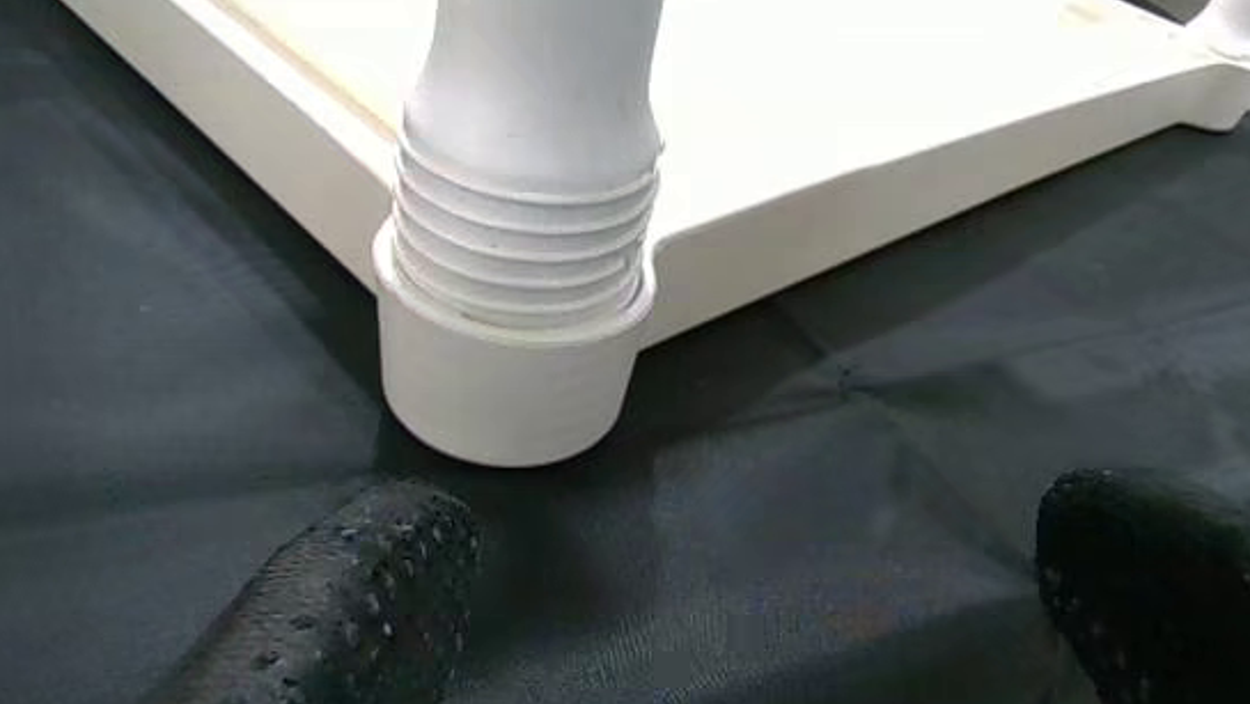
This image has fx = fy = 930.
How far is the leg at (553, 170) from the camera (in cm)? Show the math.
True span ≈ 4.6 cm
Endpoints: (397, 159), (658, 178)
Apparent span = √((658 - 397)² + (178 - 159)²) = 262 px
Distance = focal length × true span / apparent span = 930 × 4.6 / 262 = 16.3 cm
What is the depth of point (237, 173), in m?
0.266
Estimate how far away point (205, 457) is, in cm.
18.3
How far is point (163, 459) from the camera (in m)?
0.180
